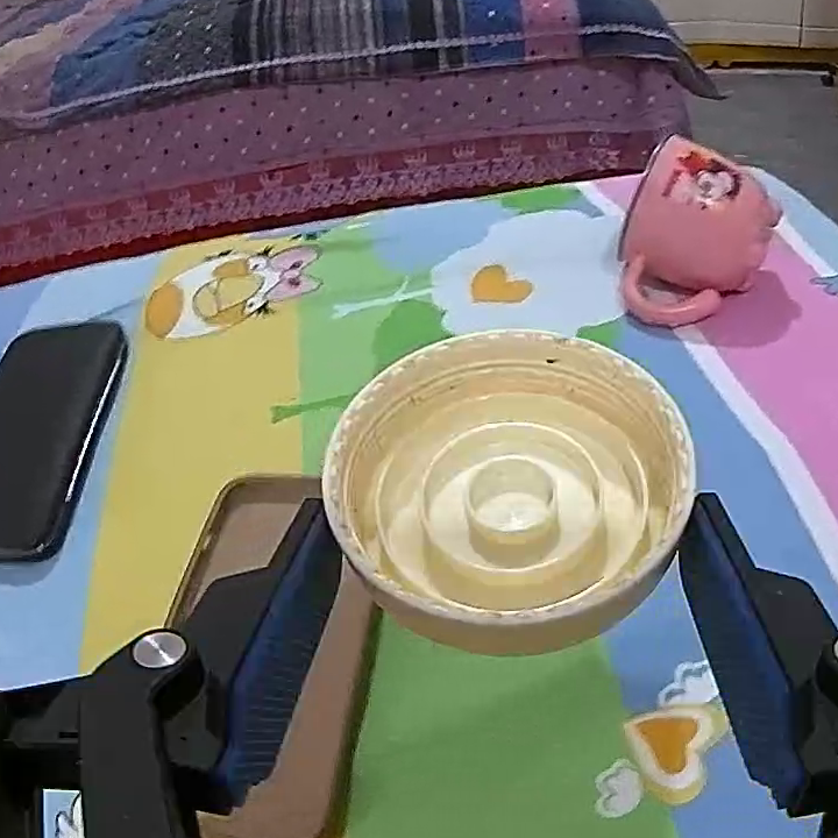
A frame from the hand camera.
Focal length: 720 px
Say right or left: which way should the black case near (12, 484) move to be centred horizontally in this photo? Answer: Right.
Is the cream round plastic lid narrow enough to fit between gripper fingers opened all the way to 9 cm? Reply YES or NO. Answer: YES.
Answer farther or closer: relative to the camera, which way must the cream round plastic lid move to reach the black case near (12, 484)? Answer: Farther.
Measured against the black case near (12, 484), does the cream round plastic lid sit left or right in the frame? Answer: Right.
